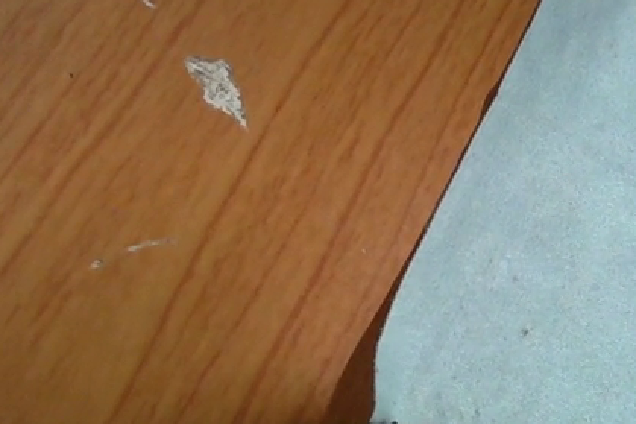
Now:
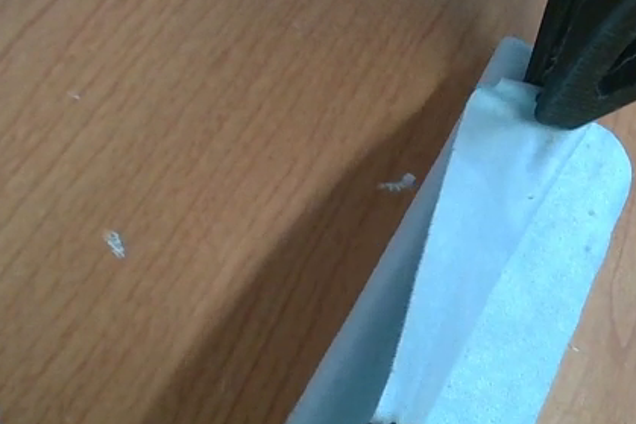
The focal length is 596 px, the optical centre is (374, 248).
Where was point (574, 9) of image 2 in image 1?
moved
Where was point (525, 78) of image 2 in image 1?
moved
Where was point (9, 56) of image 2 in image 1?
[382, 158]
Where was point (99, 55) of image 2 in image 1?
[473, 145]
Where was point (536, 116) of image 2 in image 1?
moved
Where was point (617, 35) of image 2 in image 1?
moved
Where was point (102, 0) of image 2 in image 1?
[470, 73]
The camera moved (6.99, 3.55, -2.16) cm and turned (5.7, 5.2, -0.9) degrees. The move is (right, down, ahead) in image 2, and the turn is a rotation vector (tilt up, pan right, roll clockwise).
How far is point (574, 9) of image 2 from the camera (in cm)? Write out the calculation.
In image 1: it moved, so can't triangulate
Depth by eye ≈ 13.4 cm
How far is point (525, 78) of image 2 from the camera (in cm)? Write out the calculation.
In image 1: it moved, so can't triangulate
Depth by eye ≈ 15.8 cm
